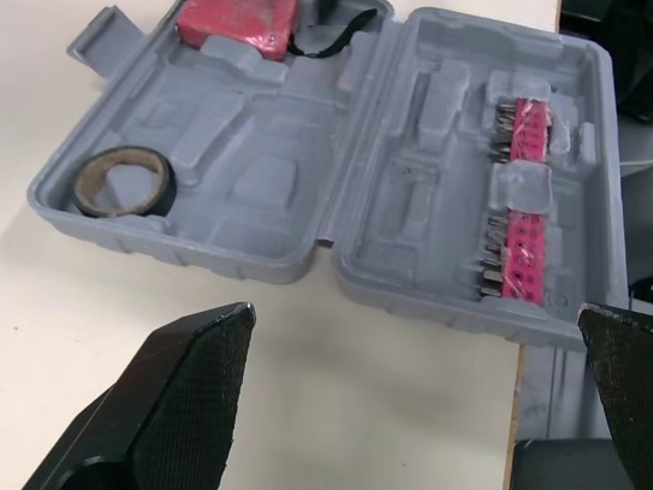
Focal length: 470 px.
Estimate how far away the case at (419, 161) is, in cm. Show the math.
True size ≈ 25.4 cm
Edges: (106, 90), (621, 207)
Size in pixels = √((621 - 106)² + (207 - 90)²) = 528 px
Distance from the camera = focal length · true size / size in pixels = 470 · 25.4 / 528 = 22.6 cm
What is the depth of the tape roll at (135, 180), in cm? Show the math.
True size ≈ 4.3 cm
Edges: (74, 182), (174, 180)
Size in pixels = √((174 - 74)² + (182 - 180)²) = 100 px
Distance from the camera = focal length · true size / size in pixels = 470 · 4.3 / 100 = 20.2 cm
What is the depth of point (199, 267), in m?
0.20
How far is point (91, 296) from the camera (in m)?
0.19
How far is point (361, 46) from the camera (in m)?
0.27
